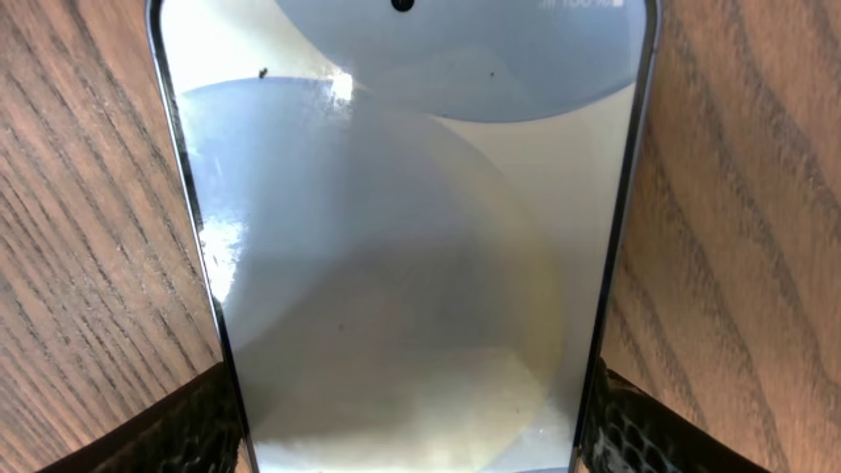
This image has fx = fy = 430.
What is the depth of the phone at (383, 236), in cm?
7.1
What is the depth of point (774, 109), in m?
0.077
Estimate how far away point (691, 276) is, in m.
0.089
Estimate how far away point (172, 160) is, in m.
0.078
